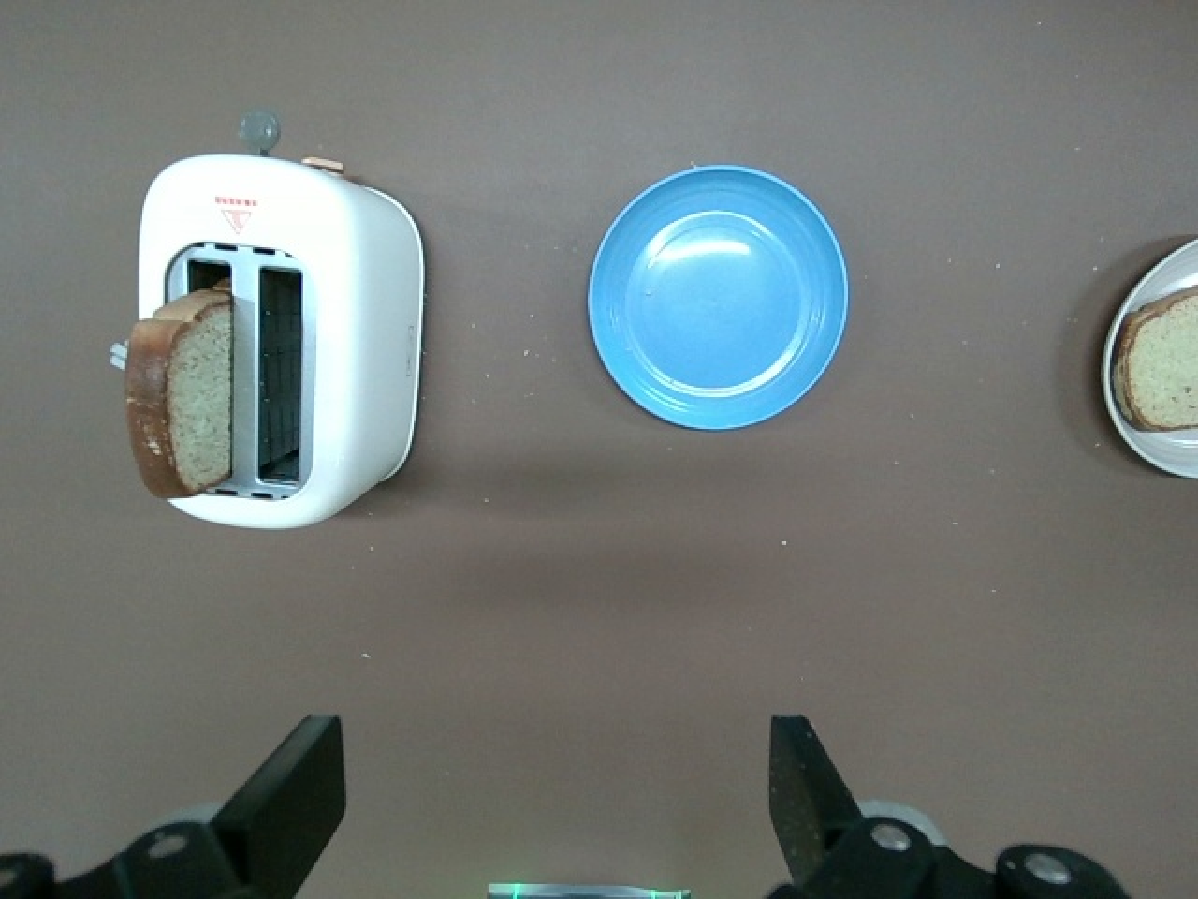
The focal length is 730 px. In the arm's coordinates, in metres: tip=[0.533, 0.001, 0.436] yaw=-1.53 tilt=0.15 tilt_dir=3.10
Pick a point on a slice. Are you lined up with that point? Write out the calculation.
Slice: pixel (180, 347)
Going straight down, the gripper lands at: (598, 404)
Gap right in the picture ~ -0.208 m
Gap up in the picture ~ 0.072 m
Picture right, in the arm's axes = (cos(yaw), sin(yaw)) = (cos(-1.53), sin(-1.53)) = (0.041, -0.999)
Picture up, in the arm's axes = (-sin(yaw), cos(yaw)) = (0.999, 0.041)
Move = gap right * picture right + gap up * picture up = -0.208 * (0.041, -0.999) + 0.072 * (0.999, 0.041) = (0.063, 0.211) m
Goal = tip + move = (0.533, 0.001) + (0.063, 0.211) = (0.596, 0.212) m
Length of the move = sqrt(0.063**2 + 0.211**2) = 0.220 m
Lined up (within 0.02 m)? 0.220 >= 0.02, so no
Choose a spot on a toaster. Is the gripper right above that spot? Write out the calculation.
Toaster: pixel (319, 251)
Going straight down, the gripper lands at: (598, 404)
Gap right in the picture ~ -0.154 m
Gap up in the picture ~ 0.118 m
Picture right, in the arm's axes = (cos(yaw), sin(yaw)) = (cos(-1.53), sin(-1.53)) = (0.041, -0.999)
Picture up, in the arm's axes = (-sin(yaw), cos(yaw)) = (0.999, 0.041)
Move = gap right * picture right + gap up * picture up = -0.154 * (0.041, -0.999) + 0.118 * (0.999, 0.041) = (0.112, 0.159) m
Goal = tip + move = (0.533, 0.001) + (0.112, 0.159) = (0.645, 0.160) m
Length of the move = sqrt(0.112**2 + 0.159**2) = 0.194 m
Lined up (within 0.02 m)? 0.194 >= 0.02, so no
